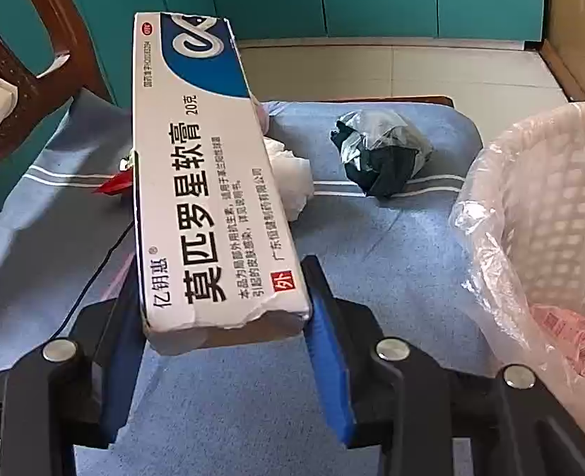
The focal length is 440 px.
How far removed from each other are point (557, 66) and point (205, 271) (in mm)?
1542

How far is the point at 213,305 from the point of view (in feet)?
0.312

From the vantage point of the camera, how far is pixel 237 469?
0.636ft

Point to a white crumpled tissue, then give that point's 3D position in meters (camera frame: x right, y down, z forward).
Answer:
[289,174], at (-0.002, -0.041, 0.281)

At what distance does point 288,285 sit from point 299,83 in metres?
1.338

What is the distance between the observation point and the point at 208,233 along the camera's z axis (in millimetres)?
105

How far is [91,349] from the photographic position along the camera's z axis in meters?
0.078

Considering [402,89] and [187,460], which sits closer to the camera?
[187,460]

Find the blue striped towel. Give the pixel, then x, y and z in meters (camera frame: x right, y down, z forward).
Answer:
(236, 428), at (-0.026, 0.100, 0.211)

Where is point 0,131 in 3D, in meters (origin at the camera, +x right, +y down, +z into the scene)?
(-0.262, -0.088, 0.319)

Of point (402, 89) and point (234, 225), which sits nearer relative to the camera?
point (234, 225)

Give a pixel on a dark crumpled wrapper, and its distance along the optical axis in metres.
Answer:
(381,142), 0.291 metres

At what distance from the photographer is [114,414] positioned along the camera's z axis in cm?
7.1

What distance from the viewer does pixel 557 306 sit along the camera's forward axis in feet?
1.229

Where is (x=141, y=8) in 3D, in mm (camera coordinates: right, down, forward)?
(-404, -618, 1014)

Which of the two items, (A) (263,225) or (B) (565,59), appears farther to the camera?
(B) (565,59)

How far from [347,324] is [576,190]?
329mm

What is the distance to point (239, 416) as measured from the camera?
0.216 metres

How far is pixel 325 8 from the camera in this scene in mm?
1392

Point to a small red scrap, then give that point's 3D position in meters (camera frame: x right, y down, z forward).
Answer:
(116, 184), at (-0.147, -0.042, 0.341)

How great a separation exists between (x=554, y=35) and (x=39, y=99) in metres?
1.557
